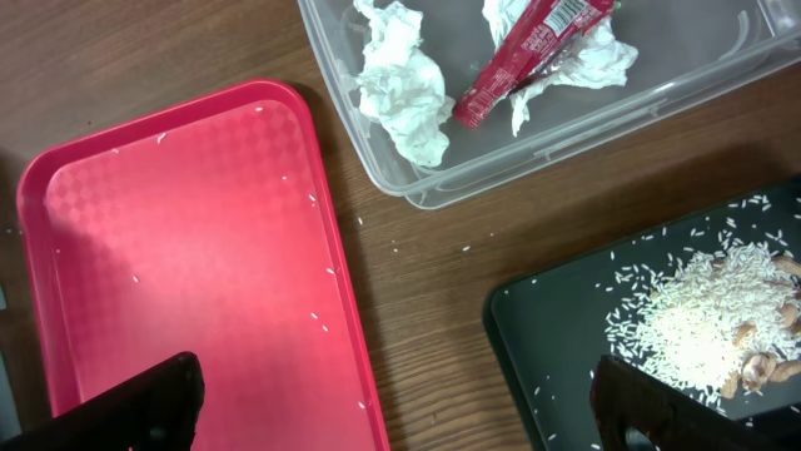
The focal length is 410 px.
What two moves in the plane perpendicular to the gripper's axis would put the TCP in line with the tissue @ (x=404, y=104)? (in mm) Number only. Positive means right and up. (4, 28)
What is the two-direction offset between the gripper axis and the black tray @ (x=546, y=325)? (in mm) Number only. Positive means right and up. (115, -130)
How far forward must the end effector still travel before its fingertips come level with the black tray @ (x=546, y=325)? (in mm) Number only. 182
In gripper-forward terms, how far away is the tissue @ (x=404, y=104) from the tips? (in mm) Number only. 232
